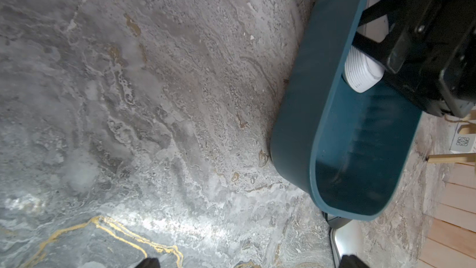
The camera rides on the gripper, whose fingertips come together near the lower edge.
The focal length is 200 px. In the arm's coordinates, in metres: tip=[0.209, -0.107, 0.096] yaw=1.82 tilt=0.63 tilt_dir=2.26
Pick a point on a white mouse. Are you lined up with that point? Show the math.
White mouse: at (363, 73)
Where the gripper would land, going straight down: (195, 198)
Offset right in the image ≈ 0.160 m
Offset up in the image ≈ 0.099 m
Image right, in the arm's axes = (cos(yaw), sin(yaw)) = (cos(1.82), sin(1.82)) = (-0.247, 0.969)
Image up, in the arm's axes = (-sin(yaw), cos(yaw)) = (-0.969, -0.247)
Move = offset right * image right + offset up * image up = 0.160 * (-0.247, 0.969) + 0.099 * (-0.969, -0.247) = (-0.135, 0.131) m
New position = tip + move = (0.209, -0.107) + (-0.135, 0.131) = (0.074, 0.024) m
Length of the move = sqrt((-0.135)^2 + 0.131^2) = 0.188 m
Lined up (within 0.02 m)? 0.188 >= 0.02, so no
